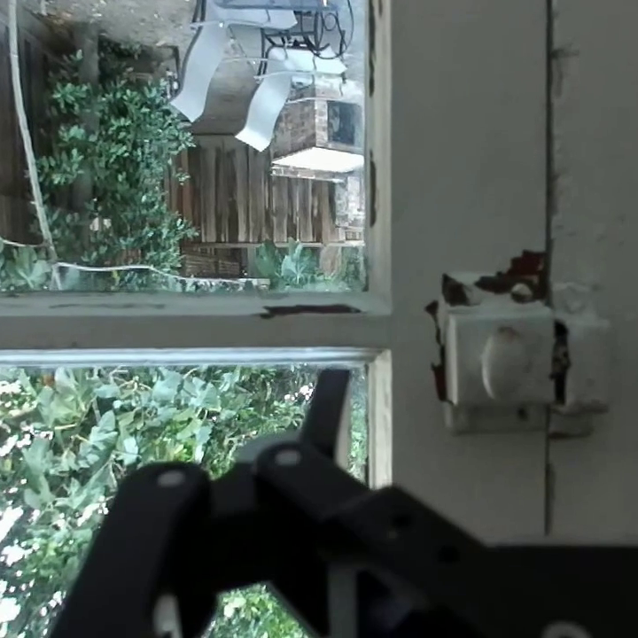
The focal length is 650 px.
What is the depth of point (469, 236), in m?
0.194
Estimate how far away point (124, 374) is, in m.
2.963
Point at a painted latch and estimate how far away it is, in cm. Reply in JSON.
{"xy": [523, 369], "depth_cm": 17.9}
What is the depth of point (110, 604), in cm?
8.1
